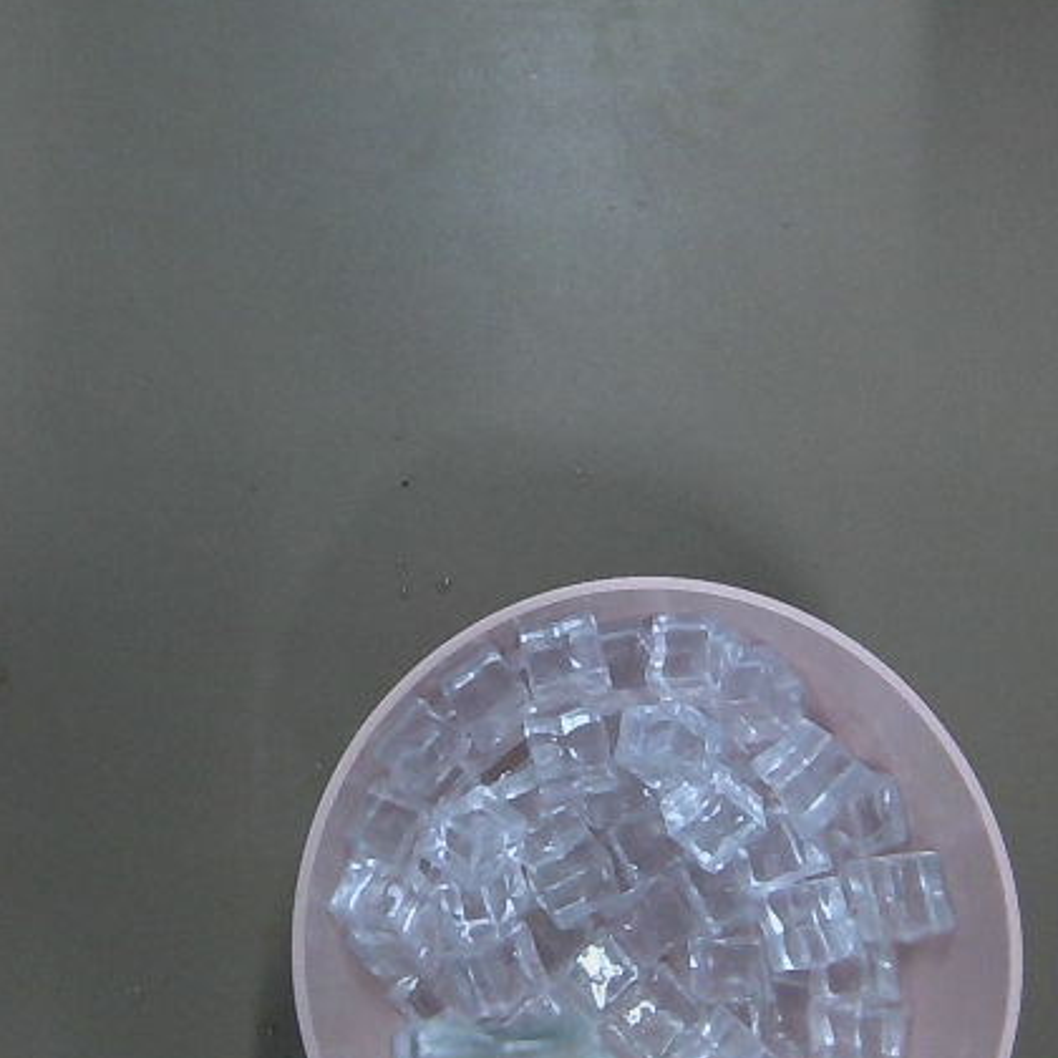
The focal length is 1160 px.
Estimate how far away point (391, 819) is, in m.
0.345
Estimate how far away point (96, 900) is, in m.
0.406
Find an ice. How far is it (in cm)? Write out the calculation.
Position in the image: (855, 1036)
Edges: (809, 1045), (905, 1045)
Apparent span = 905 - 809 = 96 px
Real span ≈ 2.7 cm
Depth = focal length · real span / apparent span = 1160 · 2.7 / 96 = 32.6 cm
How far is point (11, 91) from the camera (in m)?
0.435
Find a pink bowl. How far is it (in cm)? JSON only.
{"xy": [961, 981], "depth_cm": 33.1}
